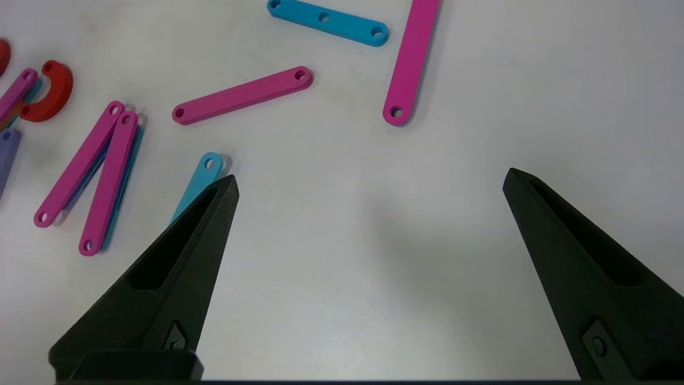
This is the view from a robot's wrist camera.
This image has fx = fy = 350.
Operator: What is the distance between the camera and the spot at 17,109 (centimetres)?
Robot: Maybe 35.9cm.
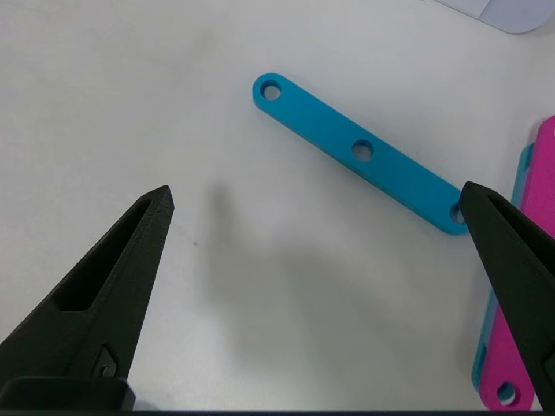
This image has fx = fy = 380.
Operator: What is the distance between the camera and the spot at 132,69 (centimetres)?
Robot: Maybe 18.6cm.
